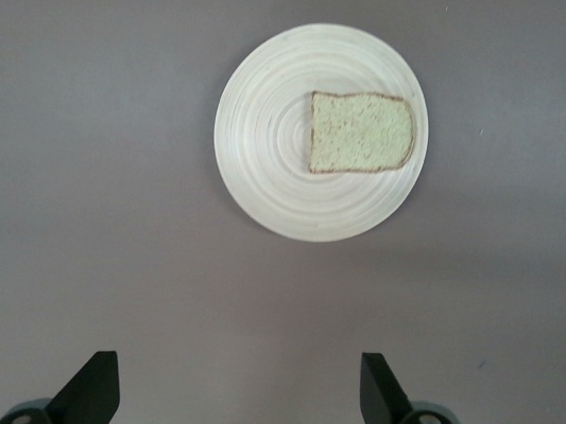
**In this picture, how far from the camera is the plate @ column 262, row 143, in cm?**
Maybe 61.3 cm.

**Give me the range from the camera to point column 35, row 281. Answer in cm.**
It's roughly 67.6 cm from the lens.

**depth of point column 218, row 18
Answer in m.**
Around 0.605 m.

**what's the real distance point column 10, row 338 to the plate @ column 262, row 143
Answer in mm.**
Looks like 562 mm.

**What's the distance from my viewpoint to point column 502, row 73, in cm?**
I'd estimate 60.8 cm.

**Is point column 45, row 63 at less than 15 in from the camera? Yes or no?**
No

